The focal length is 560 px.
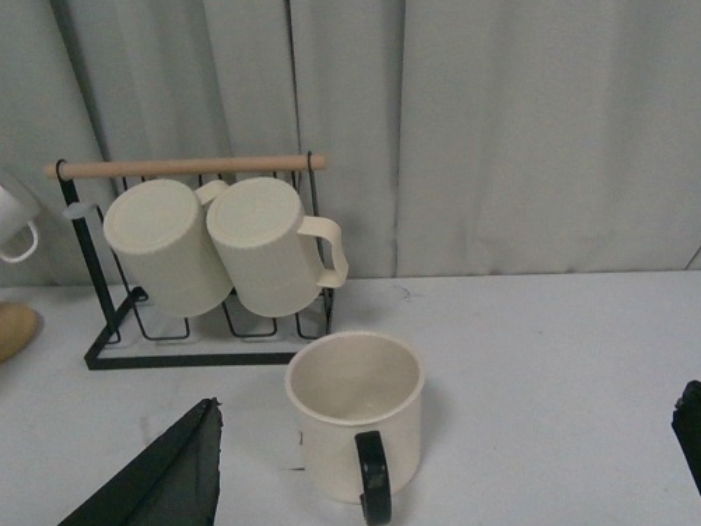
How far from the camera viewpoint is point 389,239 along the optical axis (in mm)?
615

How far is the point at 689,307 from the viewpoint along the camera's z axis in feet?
1.880

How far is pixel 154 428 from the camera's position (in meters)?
0.466

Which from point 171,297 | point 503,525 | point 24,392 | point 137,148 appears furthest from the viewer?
point 137,148

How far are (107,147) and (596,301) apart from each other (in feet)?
1.758

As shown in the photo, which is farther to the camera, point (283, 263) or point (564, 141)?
point (564, 141)

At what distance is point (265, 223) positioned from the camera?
433mm

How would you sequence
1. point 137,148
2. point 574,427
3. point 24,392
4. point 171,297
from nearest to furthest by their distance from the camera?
point 574,427
point 171,297
point 24,392
point 137,148

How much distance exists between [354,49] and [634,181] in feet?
1.023

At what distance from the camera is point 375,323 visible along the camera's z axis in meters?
0.577

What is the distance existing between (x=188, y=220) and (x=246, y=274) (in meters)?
0.061

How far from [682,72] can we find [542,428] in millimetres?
345

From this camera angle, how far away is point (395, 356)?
1.329 ft

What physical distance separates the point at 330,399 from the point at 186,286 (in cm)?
15.2

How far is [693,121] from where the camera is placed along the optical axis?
0.514 metres

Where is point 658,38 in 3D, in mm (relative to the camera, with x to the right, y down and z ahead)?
(272, -199, 478)

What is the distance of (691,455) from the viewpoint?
0.091 m

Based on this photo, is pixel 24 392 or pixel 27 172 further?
pixel 27 172

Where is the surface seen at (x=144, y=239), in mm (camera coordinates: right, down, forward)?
(-155, -17, 430)

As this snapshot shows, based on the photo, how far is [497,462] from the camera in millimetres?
411

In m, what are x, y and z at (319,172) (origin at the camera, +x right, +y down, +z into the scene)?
(-0.030, -0.090, 0.565)

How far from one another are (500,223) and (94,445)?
1.438 feet
